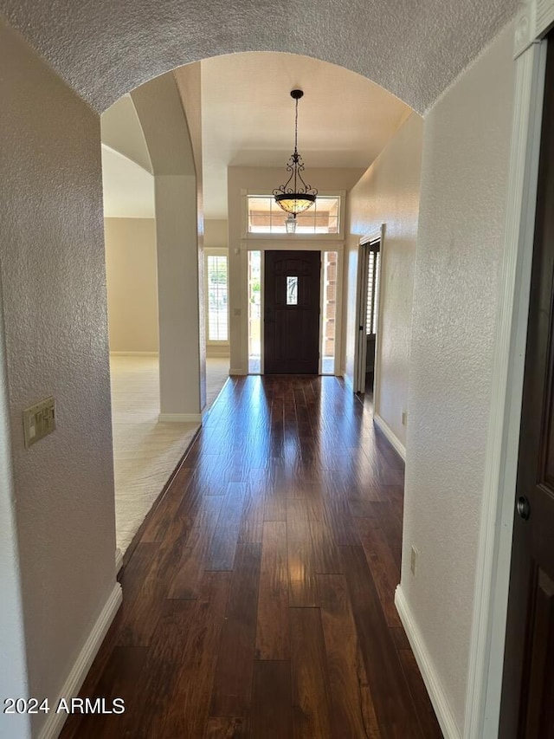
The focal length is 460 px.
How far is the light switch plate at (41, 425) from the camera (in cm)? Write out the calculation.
Edge pixels: (53, 397), (26, 447)
Actual span ~ 16.7 cm
Span in the image = sqrt((53 - 26)**2 + (447 - 397)**2) = 57 px
Depth = focal length * actual span / span in the image = 460 * 16.7 / 57 = 134.8 cm
